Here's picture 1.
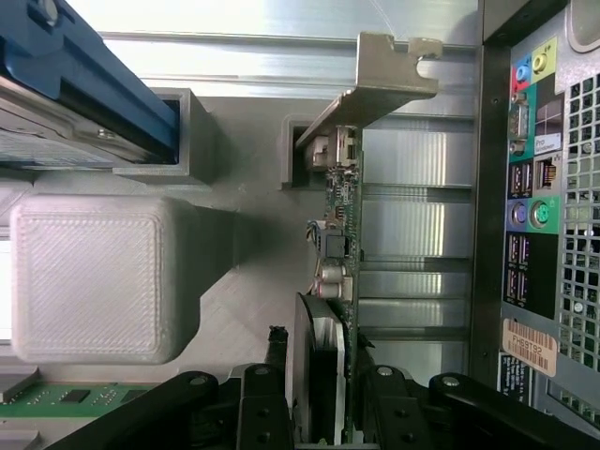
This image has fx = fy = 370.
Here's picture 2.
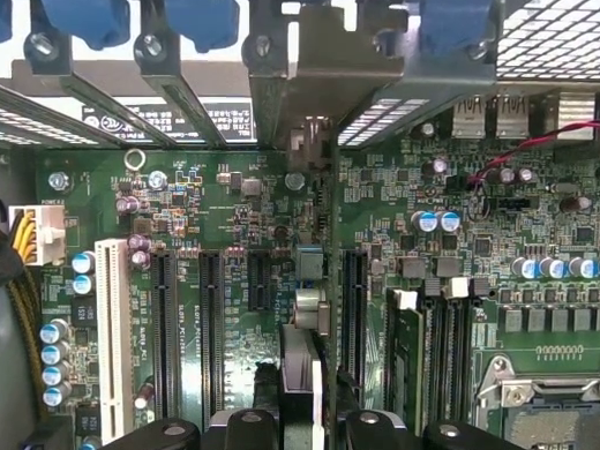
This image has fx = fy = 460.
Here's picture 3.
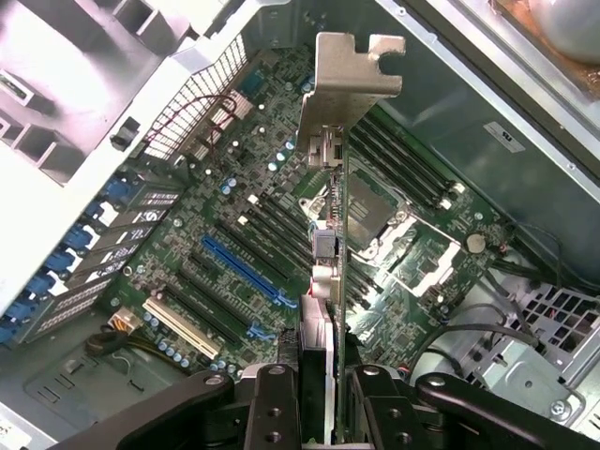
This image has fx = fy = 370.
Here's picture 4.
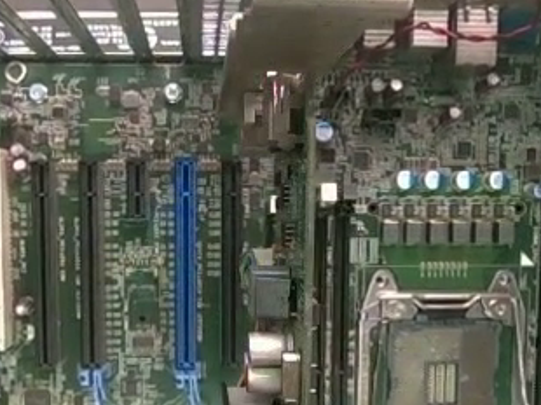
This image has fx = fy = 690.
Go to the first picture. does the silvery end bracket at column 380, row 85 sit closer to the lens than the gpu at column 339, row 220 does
yes
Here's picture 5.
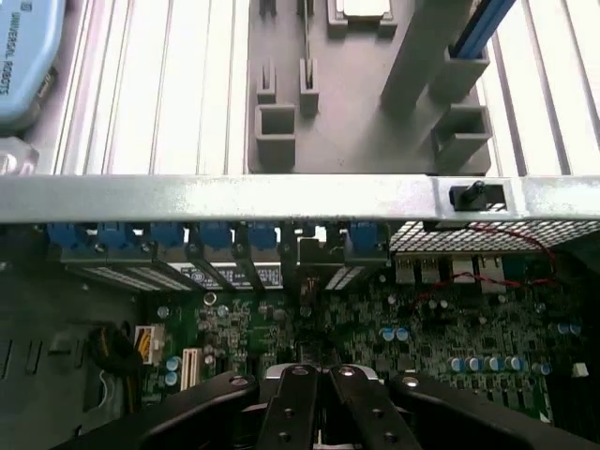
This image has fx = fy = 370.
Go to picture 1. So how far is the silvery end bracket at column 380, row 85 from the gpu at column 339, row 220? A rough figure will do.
roughly 0.06 metres
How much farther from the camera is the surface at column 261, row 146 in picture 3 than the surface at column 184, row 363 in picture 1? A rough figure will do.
0.16 metres
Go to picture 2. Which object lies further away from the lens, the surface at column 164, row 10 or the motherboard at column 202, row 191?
the motherboard at column 202, row 191
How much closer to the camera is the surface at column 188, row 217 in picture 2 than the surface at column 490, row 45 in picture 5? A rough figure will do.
0.17 metres
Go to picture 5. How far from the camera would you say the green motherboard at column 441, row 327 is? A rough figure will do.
roughly 0.26 metres
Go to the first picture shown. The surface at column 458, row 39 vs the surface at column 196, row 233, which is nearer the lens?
the surface at column 196, row 233
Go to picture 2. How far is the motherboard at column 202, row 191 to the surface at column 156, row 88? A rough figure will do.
roughly 0.10 metres
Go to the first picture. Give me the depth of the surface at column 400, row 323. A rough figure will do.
roughly 0.21 metres
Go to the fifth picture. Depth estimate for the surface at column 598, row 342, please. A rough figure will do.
roughly 0.26 metres
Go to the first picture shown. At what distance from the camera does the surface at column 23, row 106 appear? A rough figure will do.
roughly 0.08 metres
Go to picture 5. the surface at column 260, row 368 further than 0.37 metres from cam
no
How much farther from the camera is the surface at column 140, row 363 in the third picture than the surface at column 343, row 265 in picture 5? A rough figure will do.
0.18 metres
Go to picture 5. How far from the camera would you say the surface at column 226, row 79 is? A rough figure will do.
roughly 0.34 metres
